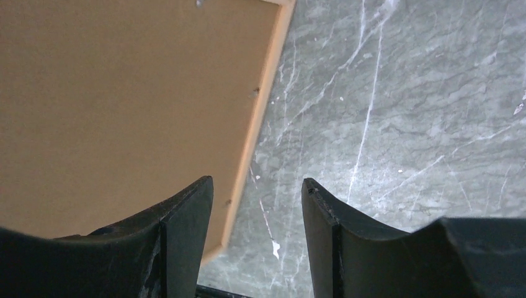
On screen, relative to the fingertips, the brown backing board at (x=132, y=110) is higher.
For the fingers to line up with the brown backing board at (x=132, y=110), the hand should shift 12 centimetres left.
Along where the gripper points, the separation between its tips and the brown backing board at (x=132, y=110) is 10 centimetres.
